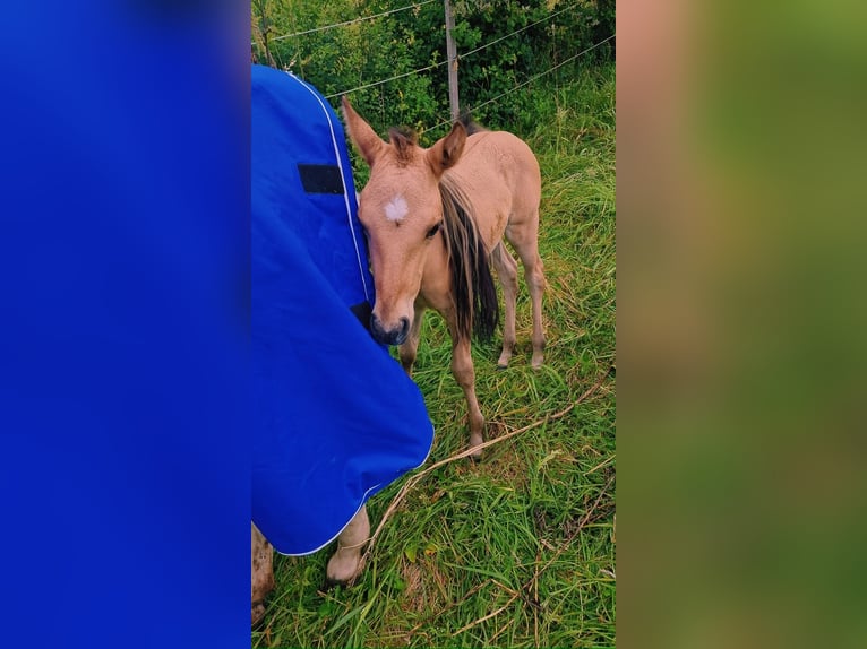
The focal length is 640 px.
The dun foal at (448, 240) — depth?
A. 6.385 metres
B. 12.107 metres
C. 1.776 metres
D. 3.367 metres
C
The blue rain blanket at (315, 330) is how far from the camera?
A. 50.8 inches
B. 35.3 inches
A
